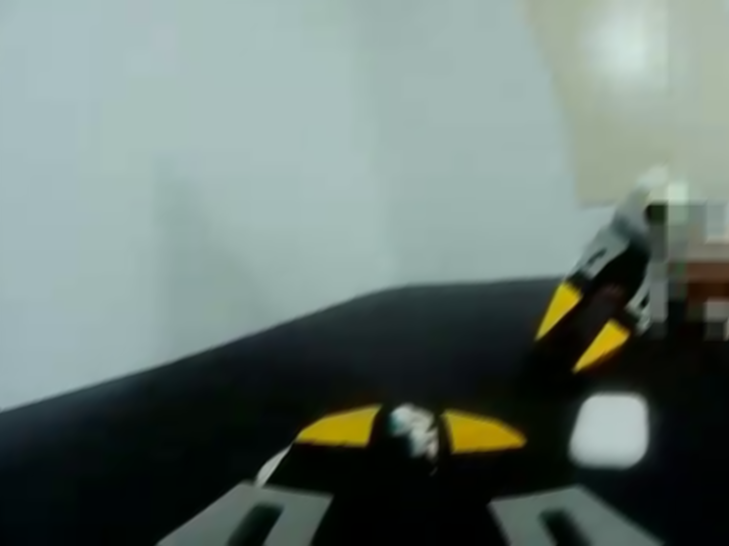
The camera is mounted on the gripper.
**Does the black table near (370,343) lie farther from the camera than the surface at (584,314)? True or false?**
true

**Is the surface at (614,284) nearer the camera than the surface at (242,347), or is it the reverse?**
surface at (614,284)

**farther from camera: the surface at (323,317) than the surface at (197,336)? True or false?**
true

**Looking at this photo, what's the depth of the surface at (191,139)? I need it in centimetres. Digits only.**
47.9

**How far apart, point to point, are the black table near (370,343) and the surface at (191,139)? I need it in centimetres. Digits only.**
44.5

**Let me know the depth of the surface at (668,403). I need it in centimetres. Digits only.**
13.1

